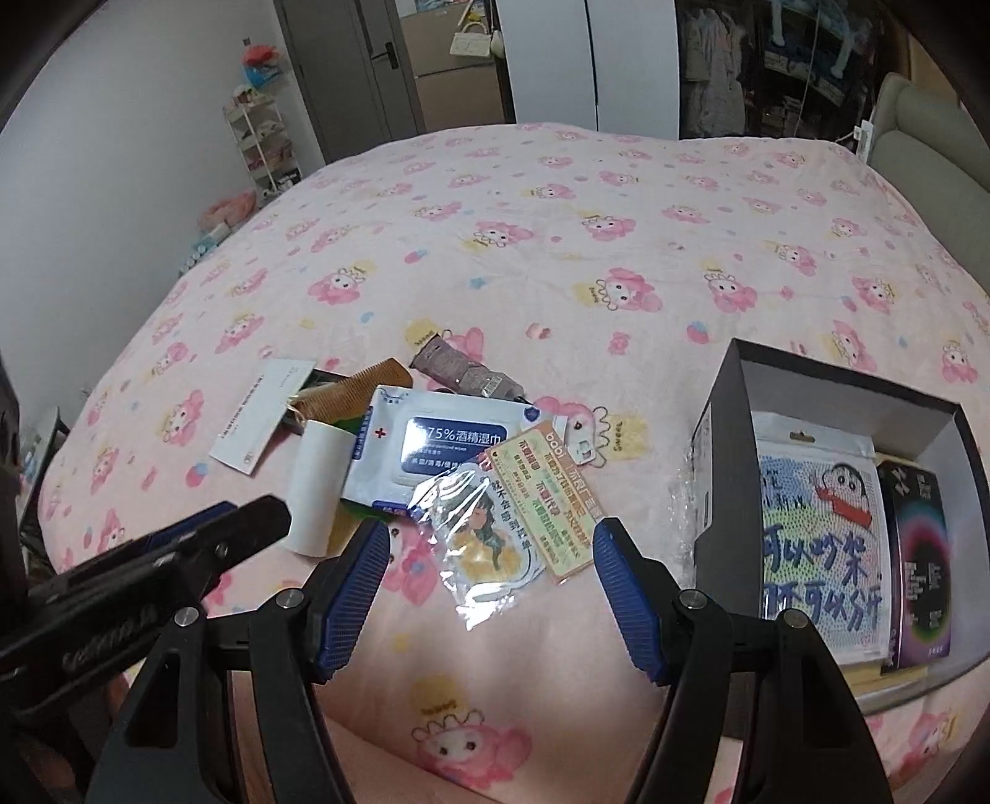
### If this photo were printed on thin paper and viewed from the printed side, on which side would the dark open box located at (718, 469) be: left or right?
Right

### When the dark open box located at (718, 469) is dragged toward the photo's centre, which side of it leads, right or left?
Left

